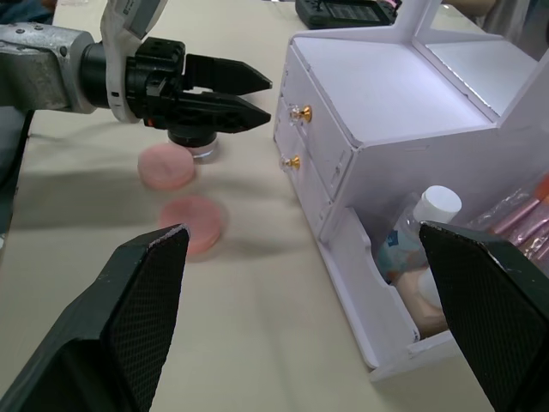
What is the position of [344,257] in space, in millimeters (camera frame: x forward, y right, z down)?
(263, 53, 41)

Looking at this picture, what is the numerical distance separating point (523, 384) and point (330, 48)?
293 mm

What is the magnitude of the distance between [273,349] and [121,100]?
212 millimetres

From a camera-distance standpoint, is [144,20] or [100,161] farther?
[100,161]

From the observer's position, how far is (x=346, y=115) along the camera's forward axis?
0.23m

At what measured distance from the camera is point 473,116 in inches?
9.92

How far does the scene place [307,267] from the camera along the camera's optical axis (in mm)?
291

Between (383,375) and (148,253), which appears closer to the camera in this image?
(148,253)

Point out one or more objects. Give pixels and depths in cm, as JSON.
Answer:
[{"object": "dark lid", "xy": [190, 142], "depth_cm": 34.4}]

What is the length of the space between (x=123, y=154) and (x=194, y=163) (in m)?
0.07

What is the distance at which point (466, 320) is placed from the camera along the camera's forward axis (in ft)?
0.26

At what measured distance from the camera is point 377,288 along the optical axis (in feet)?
0.73

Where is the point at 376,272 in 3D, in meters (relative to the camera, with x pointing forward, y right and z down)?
(0.229, 0.068, 0.047)

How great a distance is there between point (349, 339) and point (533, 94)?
20.9 cm

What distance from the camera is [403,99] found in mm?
258

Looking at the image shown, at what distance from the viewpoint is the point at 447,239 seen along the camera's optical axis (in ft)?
0.29

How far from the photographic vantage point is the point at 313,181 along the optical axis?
11.31 inches

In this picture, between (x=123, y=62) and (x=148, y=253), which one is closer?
(x=148, y=253)
